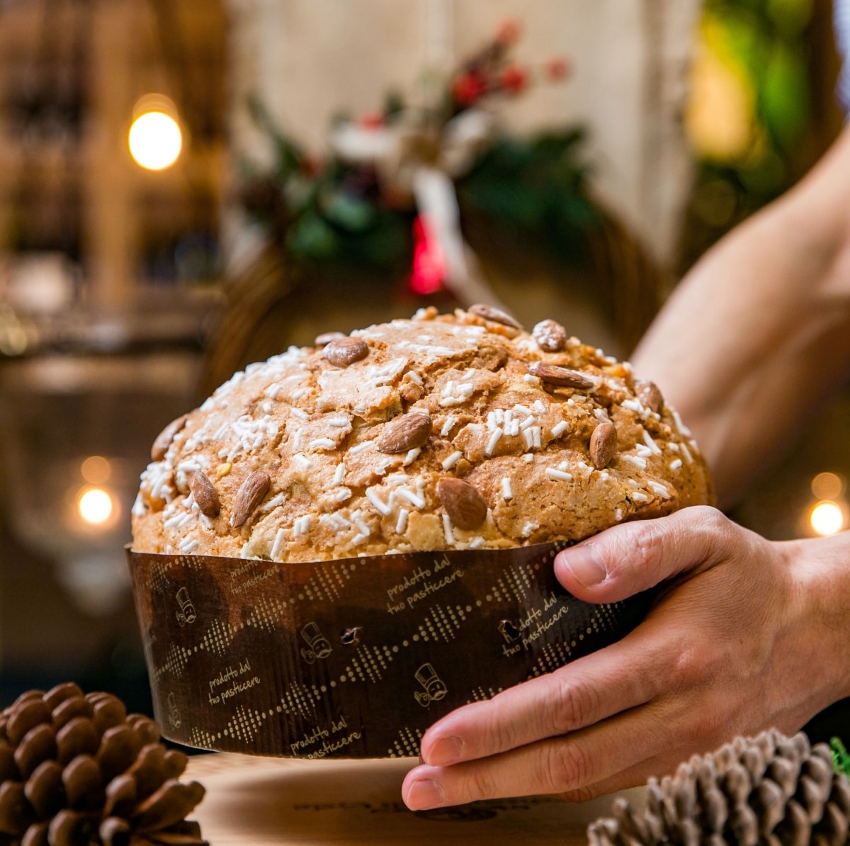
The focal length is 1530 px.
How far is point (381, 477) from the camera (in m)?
0.618
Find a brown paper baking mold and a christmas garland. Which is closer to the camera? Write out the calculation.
Brown paper baking mold: pixel (353, 645), depth ≈ 60.9 cm
Christmas garland: pixel (426, 177), depth ≈ 110.7 cm
Compare the depths: 60.9 < 110.7
Closer: brown paper baking mold
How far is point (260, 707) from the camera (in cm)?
62.3
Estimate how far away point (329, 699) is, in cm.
61.5
